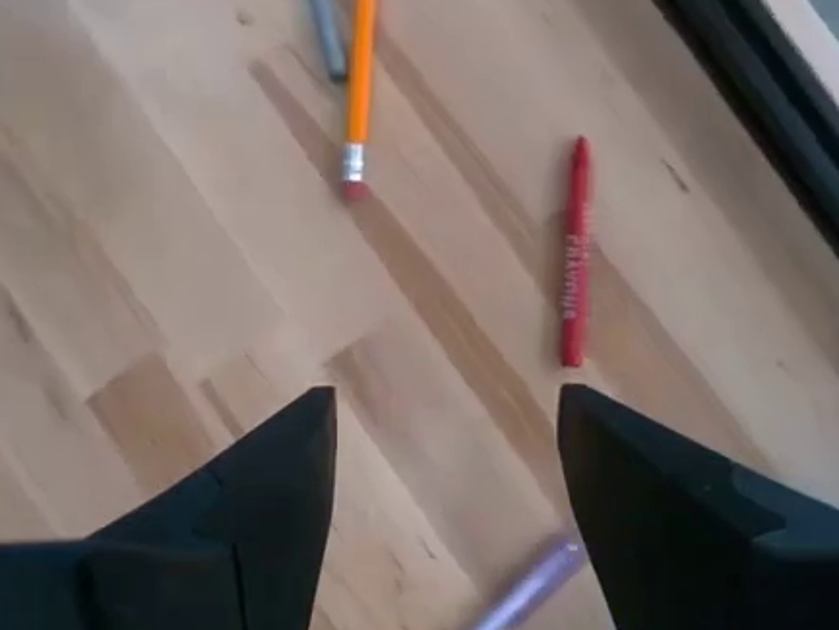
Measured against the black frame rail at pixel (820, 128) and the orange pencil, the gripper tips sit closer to the orange pencil.
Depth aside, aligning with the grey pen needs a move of 4.0 cm to the left and 7.1 cm up.
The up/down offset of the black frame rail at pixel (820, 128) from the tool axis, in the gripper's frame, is 3.6 cm up.
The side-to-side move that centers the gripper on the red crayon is 5.7 cm to the right.
